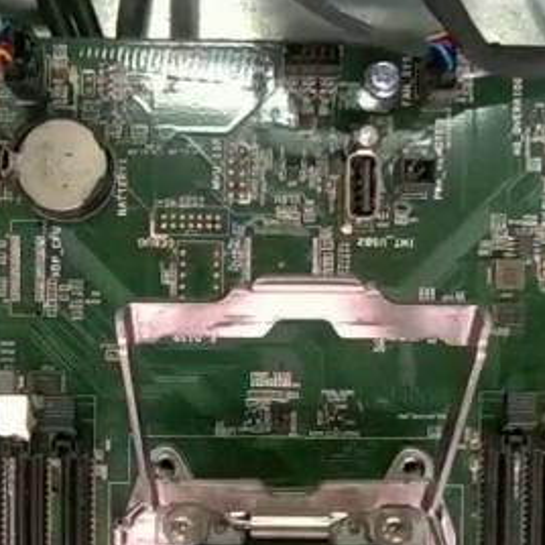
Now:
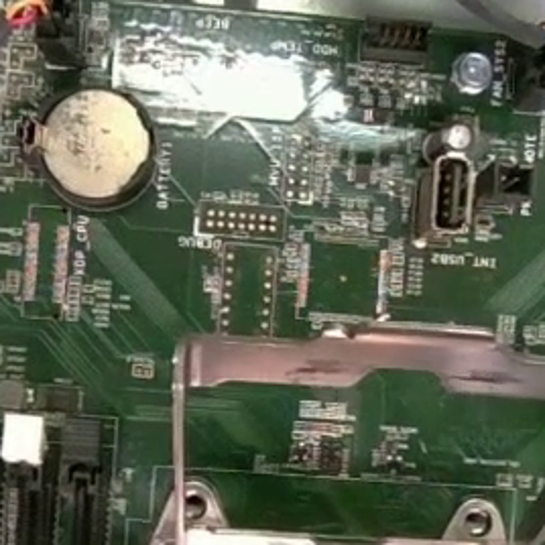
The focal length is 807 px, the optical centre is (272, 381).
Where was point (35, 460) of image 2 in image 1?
[24, 433]
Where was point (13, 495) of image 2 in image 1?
[11, 466]
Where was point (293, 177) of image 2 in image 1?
[233, 181]
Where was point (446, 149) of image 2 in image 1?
[357, 147]
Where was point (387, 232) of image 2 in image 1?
[317, 222]
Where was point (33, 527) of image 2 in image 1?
[28, 492]
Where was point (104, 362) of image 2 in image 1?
[82, 350]
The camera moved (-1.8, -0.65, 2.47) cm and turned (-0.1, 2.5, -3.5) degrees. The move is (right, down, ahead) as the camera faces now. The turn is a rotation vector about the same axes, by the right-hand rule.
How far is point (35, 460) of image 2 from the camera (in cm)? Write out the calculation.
Match in image 1: (24, 433)
Lens distortion: small
Without the rotation = (24, 433) rotated by (0.1, -2.5, 3.5) degrees = (-18, 416)
Parallax in x = -18 - 35 = -53 px
Pixels from centre = -18 - 272 = -290 px
Depth = (focal length * move right - pixels from centre * move ahead) / parallax = (807 * (-1.8) - (-290) * 2.47) / (-53) = (-1452.6 - (-716.3)) / (-53) = -736.3 / (-53) = 13.9 cm
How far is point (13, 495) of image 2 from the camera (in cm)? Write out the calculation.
Match in image 1: (11, 466)
Lens distortion: small
Without the rotation = (11, 466) rotated by (0.1, -2.5, 3.5) degrees = (-33, 448)
Parallax in y = 448 - 495 = -47 px
Pixels from centre = 448 - 381 = 67 px
Depth = (focal length * move down - pixels from centre * move ahead) / parallax = (807 * (-0.65) - 67 * 2.47) / (-47) = (-524.55 - 165.49) / (-47) = -690.04 / (-47) = 14.7 cm
